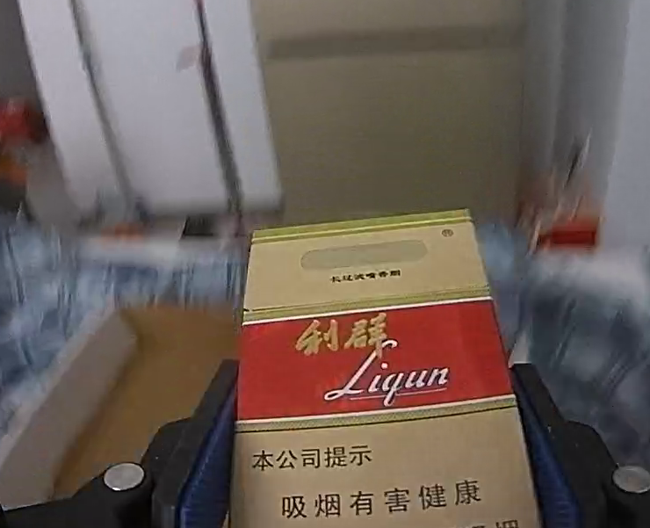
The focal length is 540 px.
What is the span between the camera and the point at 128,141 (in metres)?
1.71

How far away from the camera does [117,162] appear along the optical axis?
1.75 m

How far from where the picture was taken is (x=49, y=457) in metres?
0.25

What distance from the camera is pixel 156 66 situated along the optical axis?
60.64 inches

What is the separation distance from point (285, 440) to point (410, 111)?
101.2cm

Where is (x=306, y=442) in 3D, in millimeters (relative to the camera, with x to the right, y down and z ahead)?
(-4, 33, 97)

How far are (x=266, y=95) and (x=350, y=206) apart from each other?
1.016ft

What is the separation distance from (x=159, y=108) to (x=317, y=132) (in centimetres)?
78.4

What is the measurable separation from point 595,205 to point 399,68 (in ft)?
2.16

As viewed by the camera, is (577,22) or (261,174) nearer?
(577,22)

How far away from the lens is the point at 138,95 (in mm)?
1605

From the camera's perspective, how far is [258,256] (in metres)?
0.13

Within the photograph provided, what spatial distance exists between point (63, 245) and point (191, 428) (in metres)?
0.40

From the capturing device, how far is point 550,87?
1465 millimetres

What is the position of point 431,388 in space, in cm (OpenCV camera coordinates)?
(2.0, 2.4, 10.0)

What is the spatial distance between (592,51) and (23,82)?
10.647 feet

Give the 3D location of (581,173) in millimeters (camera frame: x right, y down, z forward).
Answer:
(700, -245, 1349)

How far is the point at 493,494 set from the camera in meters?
0.09

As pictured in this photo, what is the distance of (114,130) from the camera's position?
66.59 inches

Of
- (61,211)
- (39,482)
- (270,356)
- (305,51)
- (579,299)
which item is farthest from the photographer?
(61,211)

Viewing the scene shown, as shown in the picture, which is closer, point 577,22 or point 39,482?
point 39,482

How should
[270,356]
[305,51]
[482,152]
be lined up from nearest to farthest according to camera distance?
[270,356] < [305,51] < [482,152]

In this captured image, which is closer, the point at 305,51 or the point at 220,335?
the point at 220,335
